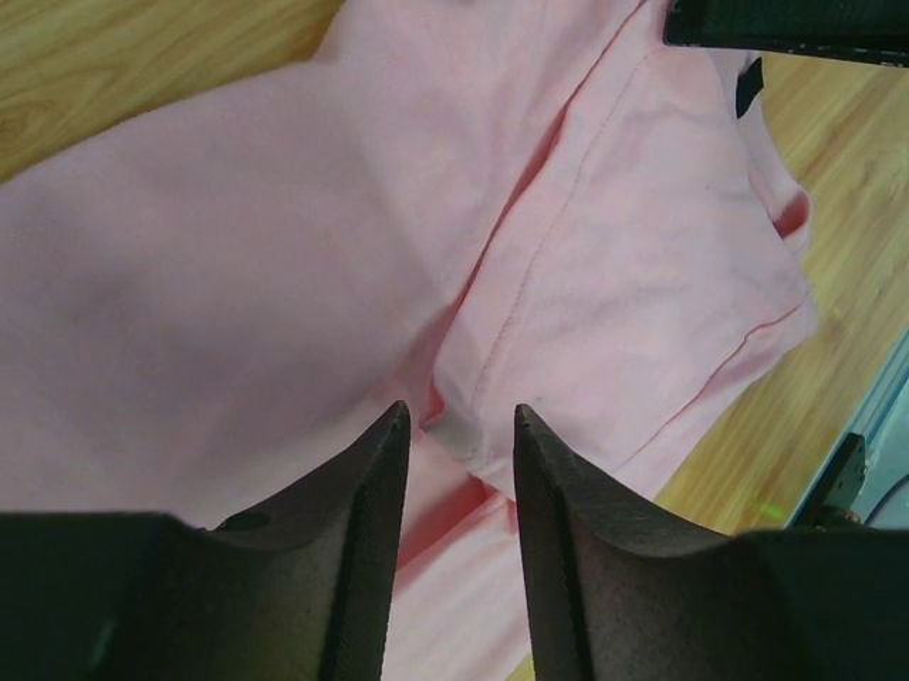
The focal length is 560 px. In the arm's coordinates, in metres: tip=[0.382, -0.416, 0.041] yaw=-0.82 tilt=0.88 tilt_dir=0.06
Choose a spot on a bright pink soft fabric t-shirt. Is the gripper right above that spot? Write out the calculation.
Bright pink soft fabric t-shirt: at (485, 209)
Going straight down, the gripper lands at: (415, 399)
Gap right in the image ≈ 0.026 m
Gap up in the image ≈ 0.056 m
Image right, in the arm's axes = (cos(yaw), sin(yaw)) = (cos(-0.82), sin(-0.82)) = (0.682, -0.731)
Image up, in the arm's axes = (-sin(yaw), cos(yaw)) = (0.731, 0.682)
Move = gap right × image right + gap up × image up = 0.026 × (0.682, -0.731) + 0.056 × (0.731, 0.682) = (0.059, 0.019) m
Goal = tip + move = (0.382, -0.416) + (0.059, 0.019) = (0.441, -0.397) m
Length of the move = √(0.059² + 0.019²) = 0.062 m
Lined up (within 0.02 m)? 0.062 ≥ 0.02, so no
